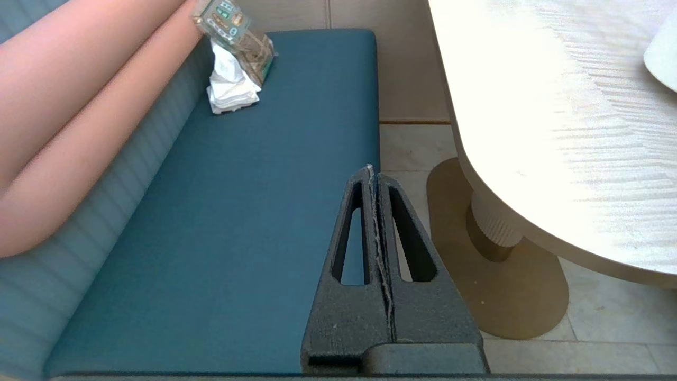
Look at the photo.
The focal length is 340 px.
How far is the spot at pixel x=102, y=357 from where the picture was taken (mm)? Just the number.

538

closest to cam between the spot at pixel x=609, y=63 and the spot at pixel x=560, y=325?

spot at pixel x=609, y=63

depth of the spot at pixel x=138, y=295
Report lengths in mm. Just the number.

608

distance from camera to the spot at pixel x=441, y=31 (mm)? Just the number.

573

